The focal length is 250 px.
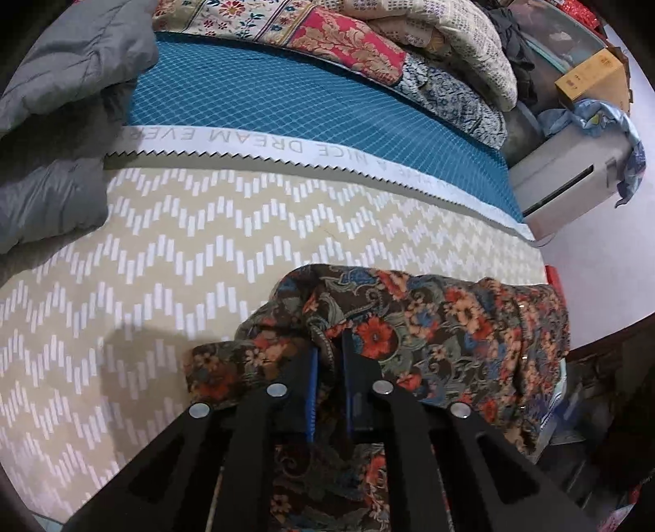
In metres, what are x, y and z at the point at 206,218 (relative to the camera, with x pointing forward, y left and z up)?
(0.155, 0.082, 0.039)

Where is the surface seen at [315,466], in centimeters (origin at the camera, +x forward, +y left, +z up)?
(9.0, 0.5, -8.7)

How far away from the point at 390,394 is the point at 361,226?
0.165 metres

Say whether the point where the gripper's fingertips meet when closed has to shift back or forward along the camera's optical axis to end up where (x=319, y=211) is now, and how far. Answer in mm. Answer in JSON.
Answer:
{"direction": "forward", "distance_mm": 72}

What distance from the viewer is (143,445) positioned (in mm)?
84

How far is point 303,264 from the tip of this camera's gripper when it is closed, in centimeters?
6.4

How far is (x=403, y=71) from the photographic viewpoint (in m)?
0.377

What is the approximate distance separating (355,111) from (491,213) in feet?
1.007

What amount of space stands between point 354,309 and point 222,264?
8.7cm

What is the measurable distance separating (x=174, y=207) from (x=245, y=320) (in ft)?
0.307

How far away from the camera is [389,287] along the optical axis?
5.53 inches

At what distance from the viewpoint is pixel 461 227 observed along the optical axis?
0.305 meters

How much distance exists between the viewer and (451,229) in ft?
0.948

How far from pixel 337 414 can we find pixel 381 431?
1.51 inches

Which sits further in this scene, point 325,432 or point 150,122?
point 150,122

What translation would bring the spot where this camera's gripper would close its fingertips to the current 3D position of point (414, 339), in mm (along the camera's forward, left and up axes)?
(3, -50, -2)

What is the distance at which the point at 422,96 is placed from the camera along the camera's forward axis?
1.424 ft

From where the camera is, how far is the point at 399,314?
13.4cm

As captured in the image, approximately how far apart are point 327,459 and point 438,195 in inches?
12.80

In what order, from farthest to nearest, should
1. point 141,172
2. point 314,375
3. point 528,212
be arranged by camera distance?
1. point 528,212
2. point 141,172
3. point 314,375

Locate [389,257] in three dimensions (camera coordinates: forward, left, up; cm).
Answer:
(21.6, -5.5, 1.6)

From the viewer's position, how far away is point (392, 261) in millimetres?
217

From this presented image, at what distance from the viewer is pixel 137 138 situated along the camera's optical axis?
0.483ft

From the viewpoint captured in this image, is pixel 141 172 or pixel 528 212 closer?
pixel 141 172

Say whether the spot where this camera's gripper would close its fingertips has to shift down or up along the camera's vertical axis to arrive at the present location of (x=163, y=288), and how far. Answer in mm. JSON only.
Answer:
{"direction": "up", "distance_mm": 27}

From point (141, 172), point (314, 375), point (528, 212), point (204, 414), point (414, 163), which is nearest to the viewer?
point (204, 414)
